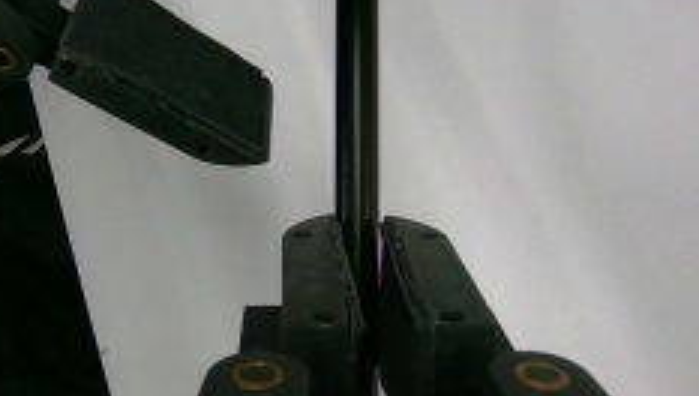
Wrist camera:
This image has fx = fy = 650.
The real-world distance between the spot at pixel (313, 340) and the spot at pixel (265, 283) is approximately 0.125 m.
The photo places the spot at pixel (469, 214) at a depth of 0.189 m.
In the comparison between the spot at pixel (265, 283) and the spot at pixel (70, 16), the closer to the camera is the spot at pixel (70, 16).
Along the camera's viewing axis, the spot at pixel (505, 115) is 0.195 m out.
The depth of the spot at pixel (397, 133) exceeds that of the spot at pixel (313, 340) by 0.128 m.
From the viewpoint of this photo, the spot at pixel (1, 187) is 0.308 m away.
